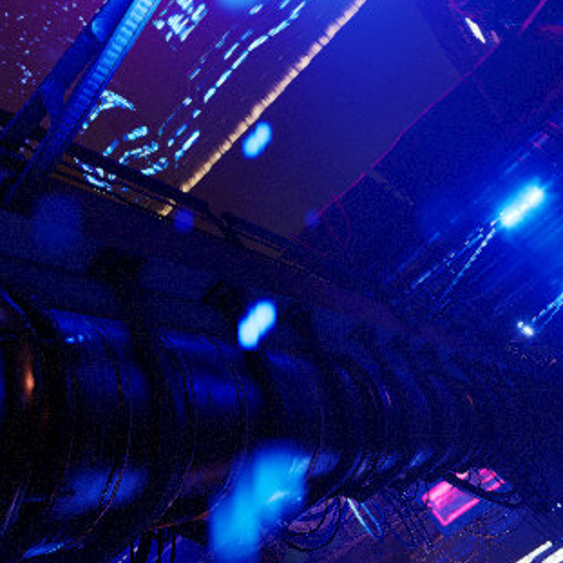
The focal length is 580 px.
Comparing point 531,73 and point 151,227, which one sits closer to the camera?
point 151,227

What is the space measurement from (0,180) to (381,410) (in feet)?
18.3

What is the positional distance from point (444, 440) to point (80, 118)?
7856 millimetres

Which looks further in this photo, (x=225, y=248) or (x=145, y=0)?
(x=225, y=248)

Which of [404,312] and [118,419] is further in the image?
[404,312]

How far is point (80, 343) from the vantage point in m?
4.10

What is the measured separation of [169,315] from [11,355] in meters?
2.68

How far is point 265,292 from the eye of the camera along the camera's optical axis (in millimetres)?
6659

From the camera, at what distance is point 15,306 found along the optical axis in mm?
3736

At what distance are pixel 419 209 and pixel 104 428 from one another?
19.7m

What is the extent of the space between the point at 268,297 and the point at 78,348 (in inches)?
121

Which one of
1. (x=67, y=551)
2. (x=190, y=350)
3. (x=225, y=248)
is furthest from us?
(x=225, y=248)

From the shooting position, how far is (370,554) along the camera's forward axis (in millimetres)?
41886

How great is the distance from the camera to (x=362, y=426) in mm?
6782

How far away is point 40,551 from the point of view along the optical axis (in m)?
4.08

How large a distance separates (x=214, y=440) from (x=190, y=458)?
0.30m

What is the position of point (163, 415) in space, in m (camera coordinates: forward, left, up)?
(4.26, 0.85, -0.94)

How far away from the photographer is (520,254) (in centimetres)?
2050

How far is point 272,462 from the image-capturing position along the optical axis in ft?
17.9

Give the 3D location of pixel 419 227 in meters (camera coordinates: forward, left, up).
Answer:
(22.71, -5.32, 2.23)

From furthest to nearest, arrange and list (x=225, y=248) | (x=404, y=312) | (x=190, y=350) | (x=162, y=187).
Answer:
(x=404, y=312)
(x=162, y=187)
(x=225, y=248)
(x=190, y=350)

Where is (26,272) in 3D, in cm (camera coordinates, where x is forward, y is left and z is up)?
(457, 205, 9)

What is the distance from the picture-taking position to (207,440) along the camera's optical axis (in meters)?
4.87
